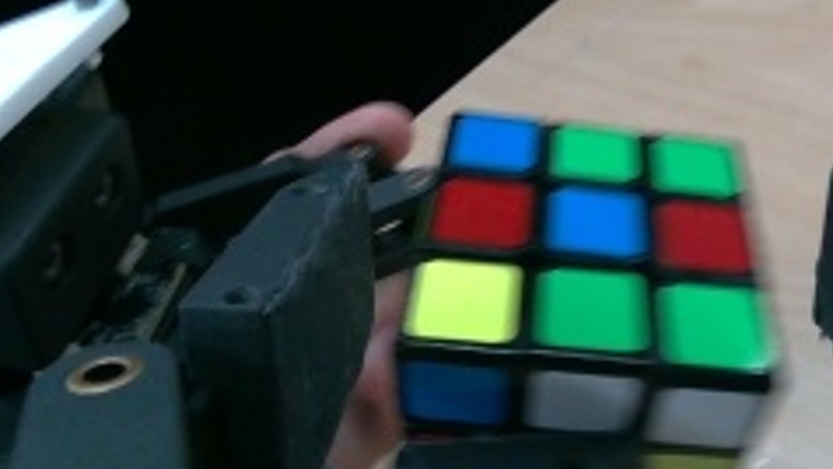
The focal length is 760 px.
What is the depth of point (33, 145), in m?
0.128
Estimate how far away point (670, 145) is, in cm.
14.2
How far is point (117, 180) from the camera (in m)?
0.142
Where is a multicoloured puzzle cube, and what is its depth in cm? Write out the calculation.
Location: (589, 323)
Edge pixels: (412, 292), (774, 357)
Size in the image = √((774 − 412)² + (357 − 292)²) = 368 px
True size ≈ 5.3 cm
Distance from the camera = focal length × true size ÷ size in the image = 760 × 5.3 ÷ 368 = 10.9 cm
